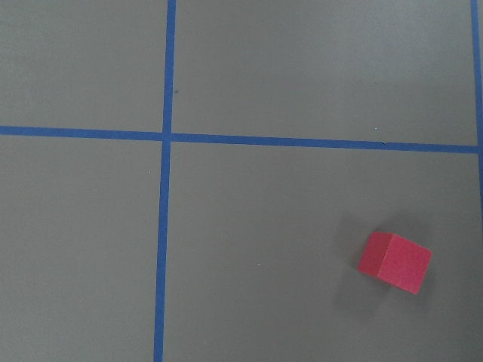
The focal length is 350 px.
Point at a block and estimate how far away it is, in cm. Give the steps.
Position in the image: (393, 259)
Opposite edges: (386, 281), (404, 238)
Size in pixels = √((404 − 386)² + (281 − 238)²) = 47 px
True size ≈ 5.1 cm
Distance from the camera = focal length × true size / size in pixels = 350 × 5.1 / 47 = 38.0 cm
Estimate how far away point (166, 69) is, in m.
0.422
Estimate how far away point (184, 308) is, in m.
0.399
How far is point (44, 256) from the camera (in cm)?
38.8
